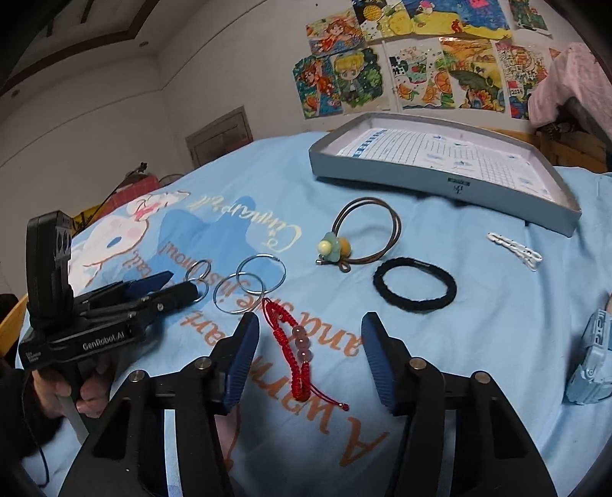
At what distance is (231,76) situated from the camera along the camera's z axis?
123.7cm

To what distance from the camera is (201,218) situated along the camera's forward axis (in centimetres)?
26.9

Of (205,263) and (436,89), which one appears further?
(436,89)

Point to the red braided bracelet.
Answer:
(294,359)

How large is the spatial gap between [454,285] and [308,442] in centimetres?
13.3

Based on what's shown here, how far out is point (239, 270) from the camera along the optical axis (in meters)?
0.21

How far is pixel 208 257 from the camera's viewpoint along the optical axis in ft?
0.74

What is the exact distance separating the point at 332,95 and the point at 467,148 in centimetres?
99.0

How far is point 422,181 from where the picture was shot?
0.22m

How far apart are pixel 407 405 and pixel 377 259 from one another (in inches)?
5.34

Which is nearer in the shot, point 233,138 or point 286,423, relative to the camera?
point 286,423

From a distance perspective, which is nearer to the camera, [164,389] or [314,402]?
[164,389]

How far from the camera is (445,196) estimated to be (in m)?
0.22

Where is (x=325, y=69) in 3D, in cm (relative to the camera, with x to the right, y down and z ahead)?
(9.3, -99.4, 94.1)

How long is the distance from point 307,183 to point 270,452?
296 mm

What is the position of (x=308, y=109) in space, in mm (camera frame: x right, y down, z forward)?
(5, -841, 1144)

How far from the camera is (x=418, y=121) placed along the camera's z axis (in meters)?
0.37

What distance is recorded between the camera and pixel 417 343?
0.368 feet
